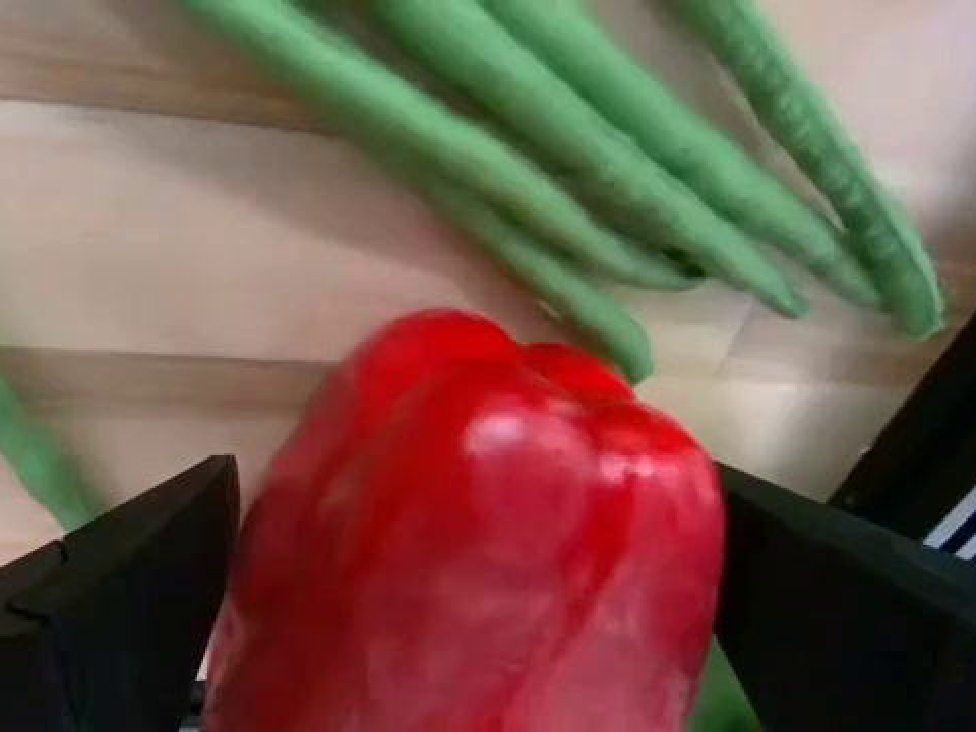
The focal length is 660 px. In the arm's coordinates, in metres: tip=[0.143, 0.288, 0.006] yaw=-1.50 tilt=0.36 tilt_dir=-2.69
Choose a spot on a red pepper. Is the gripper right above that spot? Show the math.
Red pepper: pixel (478, 539)
Spot straight below the gripper: (464, 477)
Offset right in the picture ~ -0.005 m, ignoring height (the point only appears right of the landing spot because of the viewpoint)
Offset up in the picture ~ 0.021 m, ignoring height (the point only appears below the landing spot because of the viewpoint)
Picture right, in the arm's axes = (cos(yaw), sin(yaw)) = (cos(-1.50), sin(-1.50)) = (0.071, -0.997)
Picture up, in the arm's axes = (-sin(yaw), cos(yaw)) = (0.997, 0.071)
Move = offset right * picture right + offset up * picture up = -0.005 * (0.071, -0.997) + 0.021 * (0.997, 0.071) = (0.021, 0.006) m
Target = tip + move = (0.143, 0.288) + (0.021, 0.006) = (0.164, 0.294) m
Length of the move = sqrt(0.021**2 + 0.006**2) = 0.022 m
Lined up (within 0.02 m)? 0.022 >= 0.02, so no
